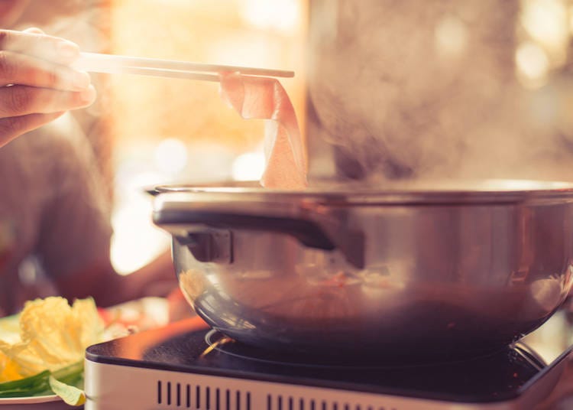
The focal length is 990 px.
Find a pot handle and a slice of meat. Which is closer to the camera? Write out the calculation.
Pot handle: pixel (269, 224), depth ≈ 55.1 cm
Slice of meat: pixel (276, 129), depth ≈ 76.8 cm
Compare the depths: 55.1 < 76.8
Closer to the camera: pot handle
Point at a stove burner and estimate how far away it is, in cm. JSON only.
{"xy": [339, 361], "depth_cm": 60.1}
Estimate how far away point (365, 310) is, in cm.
56.9
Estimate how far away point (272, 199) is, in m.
0.55
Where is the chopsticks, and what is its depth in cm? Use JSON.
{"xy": [165, 68], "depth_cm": 67.2}
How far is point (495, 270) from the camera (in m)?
0.58
